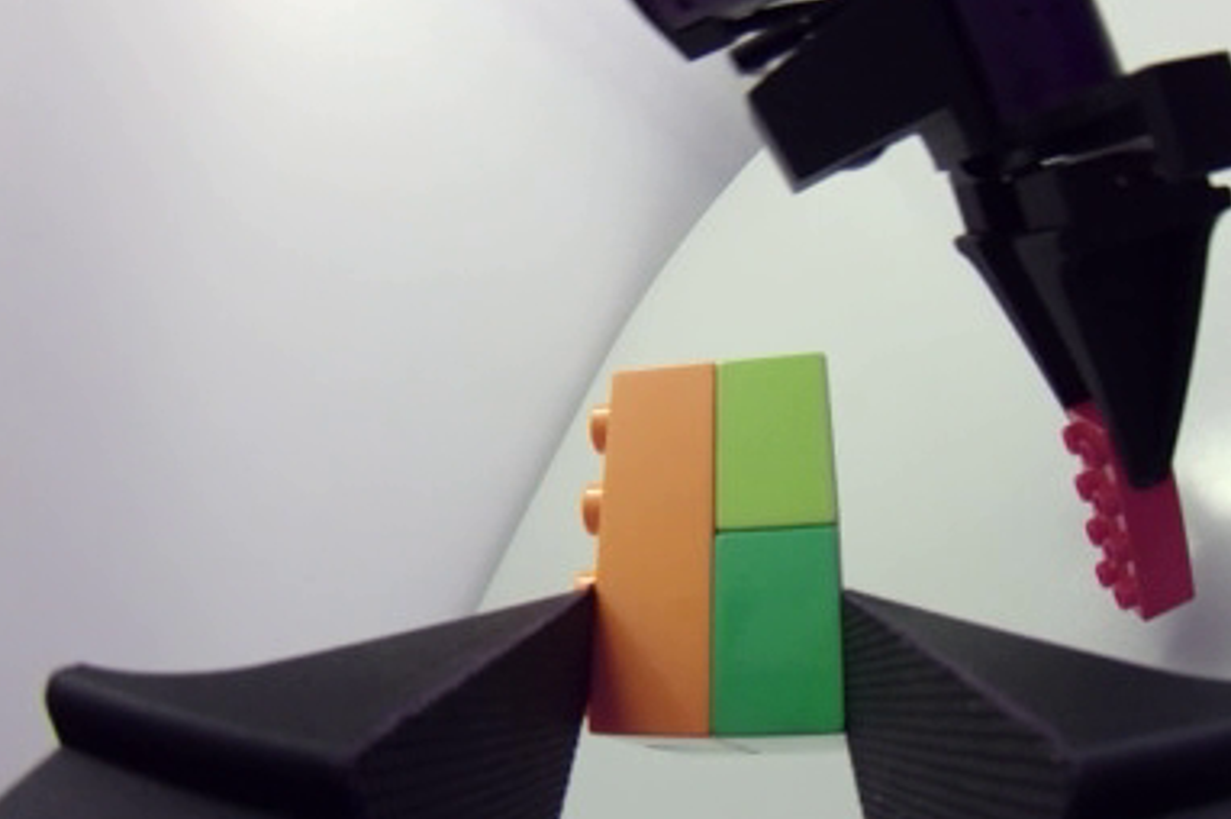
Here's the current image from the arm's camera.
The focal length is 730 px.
the orange brick seen at <652, 433> how wide Answer: Roughly 17mm
What would the green brick seen at <775, 446> measure tip to tip? Answer: Roughly 27mm
How wide does the green brick seen at <775, 446> measure? Answer: Roughly 17mm
Let me know the depth of the orange brick seen at <652, 433>. Answer: Roughly 116mm
